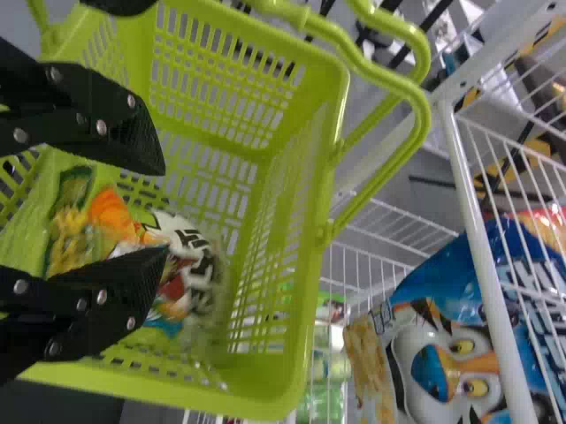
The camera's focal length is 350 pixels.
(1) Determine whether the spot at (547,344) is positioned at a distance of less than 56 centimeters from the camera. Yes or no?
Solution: Yes.
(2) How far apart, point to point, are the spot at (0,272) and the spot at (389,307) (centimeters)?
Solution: About 42.3 centimeters, straight-line.
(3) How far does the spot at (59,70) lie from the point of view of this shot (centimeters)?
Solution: Maybe 11.7 centimeters.
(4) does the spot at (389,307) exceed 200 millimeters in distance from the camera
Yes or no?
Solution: Yes.
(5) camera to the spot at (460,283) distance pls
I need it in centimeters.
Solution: Depth: 37.2 centimeters.
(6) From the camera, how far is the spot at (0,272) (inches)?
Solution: 3.6 inches or so.
